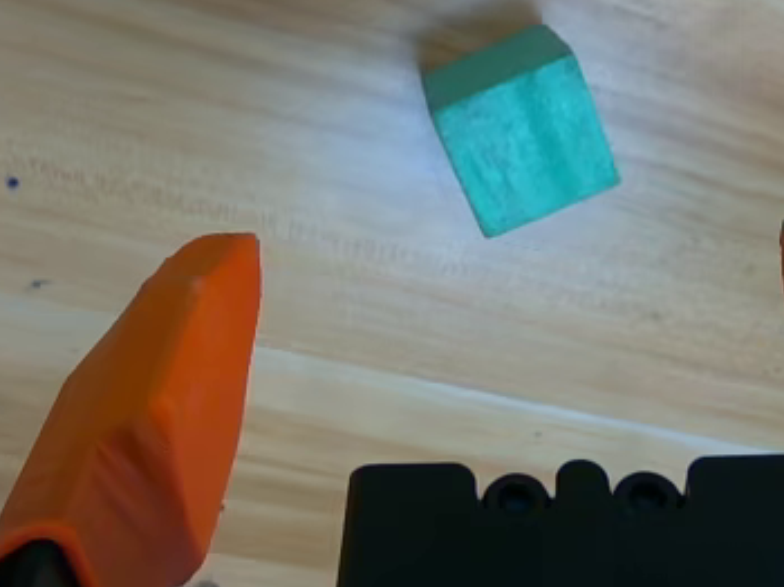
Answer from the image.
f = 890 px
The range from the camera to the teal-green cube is 23 centimetres.
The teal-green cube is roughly 4 centimetres across.
